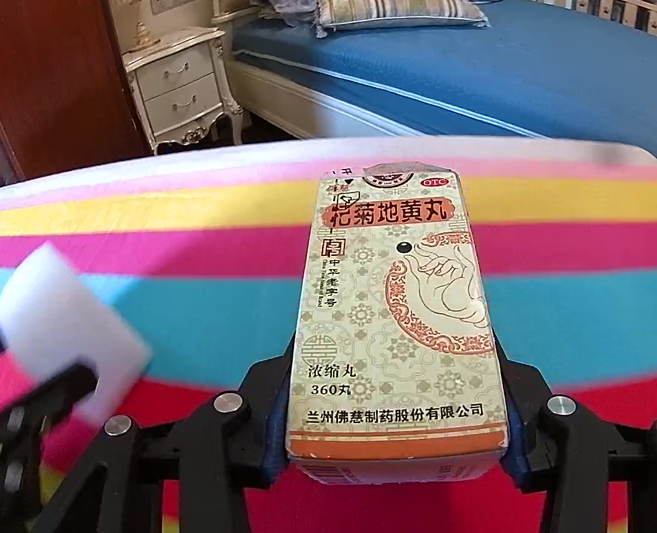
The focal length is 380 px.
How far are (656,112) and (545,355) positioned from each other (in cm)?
79.7

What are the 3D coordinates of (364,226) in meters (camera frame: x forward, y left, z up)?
(0.118, -0.011, 0.012)

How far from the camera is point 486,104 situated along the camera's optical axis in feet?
2.277

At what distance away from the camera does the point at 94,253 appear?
25.0 cm

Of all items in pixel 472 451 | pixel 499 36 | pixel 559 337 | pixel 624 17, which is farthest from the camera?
pixel 624 17

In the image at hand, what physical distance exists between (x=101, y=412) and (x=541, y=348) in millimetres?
203

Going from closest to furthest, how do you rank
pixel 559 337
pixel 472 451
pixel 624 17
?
1. pixel 472 451
2. pixel 559 337
3. pixel 624 17

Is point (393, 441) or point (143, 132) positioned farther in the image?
point (143, 132)

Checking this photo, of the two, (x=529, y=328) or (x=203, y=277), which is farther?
(x=203, y=277)

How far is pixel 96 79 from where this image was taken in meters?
0.522

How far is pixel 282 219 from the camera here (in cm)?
23.8

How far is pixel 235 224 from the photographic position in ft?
0.794

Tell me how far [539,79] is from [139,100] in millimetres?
1384

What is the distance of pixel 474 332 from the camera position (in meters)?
0.088

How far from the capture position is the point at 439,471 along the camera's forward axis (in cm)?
8.0

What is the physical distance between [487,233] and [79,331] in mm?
212

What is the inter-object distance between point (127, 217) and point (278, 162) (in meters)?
0.129

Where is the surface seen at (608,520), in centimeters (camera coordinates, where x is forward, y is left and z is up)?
(9.1, -9.8, -10.1)

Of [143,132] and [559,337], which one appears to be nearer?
[559,337]

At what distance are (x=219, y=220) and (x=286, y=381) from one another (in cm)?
17.8

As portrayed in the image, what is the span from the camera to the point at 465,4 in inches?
38.61

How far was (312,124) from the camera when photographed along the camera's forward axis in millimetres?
1295

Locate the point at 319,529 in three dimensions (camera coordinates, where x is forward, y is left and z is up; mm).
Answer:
(118, 8, -97)
